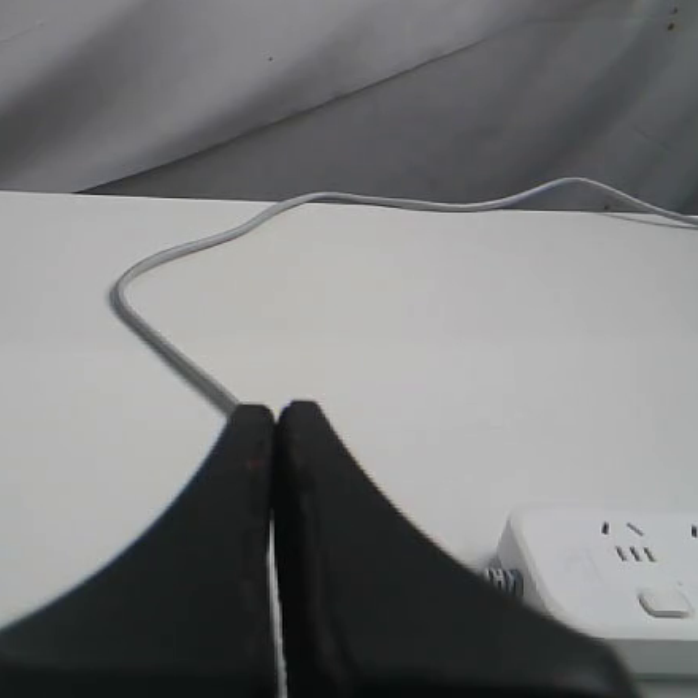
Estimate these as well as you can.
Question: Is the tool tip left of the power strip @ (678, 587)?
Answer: yes

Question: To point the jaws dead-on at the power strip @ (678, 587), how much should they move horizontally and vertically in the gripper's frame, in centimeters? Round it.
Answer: right: 16, down: 15

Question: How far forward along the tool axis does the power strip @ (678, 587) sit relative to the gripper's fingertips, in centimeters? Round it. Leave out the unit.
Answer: 15

